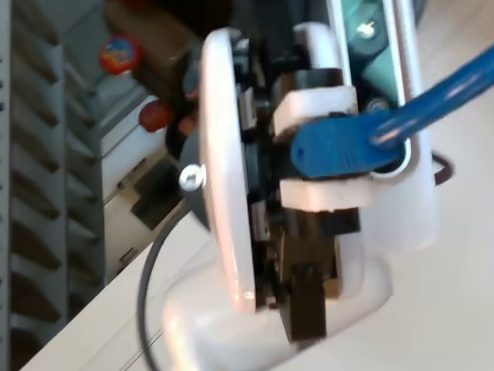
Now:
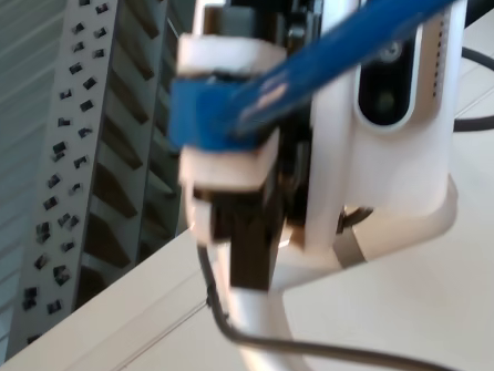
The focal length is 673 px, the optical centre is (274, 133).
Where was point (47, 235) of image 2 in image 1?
out of view
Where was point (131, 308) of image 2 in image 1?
[71, 360]
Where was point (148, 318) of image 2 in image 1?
[91, 367]
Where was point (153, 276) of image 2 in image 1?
[89, 323]
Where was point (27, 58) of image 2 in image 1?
out of view
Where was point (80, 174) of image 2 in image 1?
out of view
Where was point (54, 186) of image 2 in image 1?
out of view
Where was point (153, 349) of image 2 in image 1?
out of view
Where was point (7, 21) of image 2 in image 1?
out of view
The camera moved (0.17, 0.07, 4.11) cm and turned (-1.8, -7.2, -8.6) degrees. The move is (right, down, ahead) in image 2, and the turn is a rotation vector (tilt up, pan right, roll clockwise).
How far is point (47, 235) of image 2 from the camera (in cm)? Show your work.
Same point in image 1: out of view, so can't triangulate
Estimated depth ≈ 283.6 cm
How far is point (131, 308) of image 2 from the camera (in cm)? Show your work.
Same point in image 1: (71, 360)
Lens distortion: small
With the camera's turn undone = (71, 360) rotated by (1.8, 7.2, 8.6) degrees = (133, 305)
Shift in y = 305 − 308 = -3 px, too small to triangulate
Estimated depth ≈ 161.6 cm
